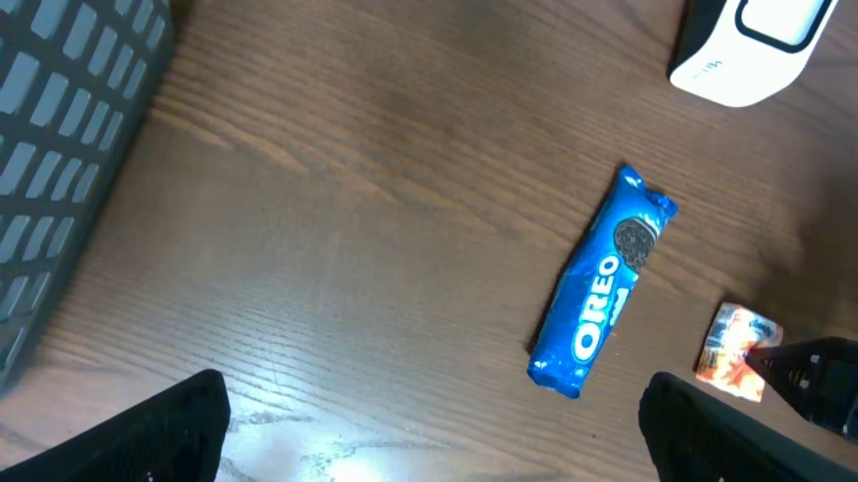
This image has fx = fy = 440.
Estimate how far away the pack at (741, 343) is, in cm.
39.3
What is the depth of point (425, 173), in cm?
36.1
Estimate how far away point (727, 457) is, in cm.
6.8
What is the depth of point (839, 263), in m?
0.428
